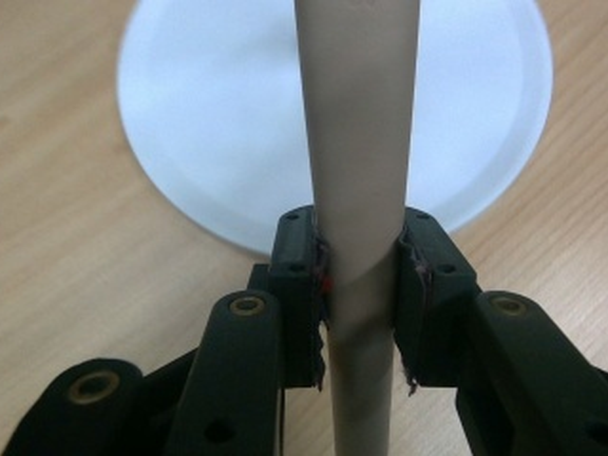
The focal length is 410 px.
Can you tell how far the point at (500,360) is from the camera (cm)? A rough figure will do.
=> 6 cm.
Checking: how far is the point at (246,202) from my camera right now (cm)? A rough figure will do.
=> Roughly 18 cm.
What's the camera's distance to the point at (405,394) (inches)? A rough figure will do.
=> I'd say 7 in.
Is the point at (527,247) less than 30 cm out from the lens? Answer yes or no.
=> yes
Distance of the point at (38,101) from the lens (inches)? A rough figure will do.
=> Looks like 9 in.
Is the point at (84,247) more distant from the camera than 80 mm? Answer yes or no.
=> yes
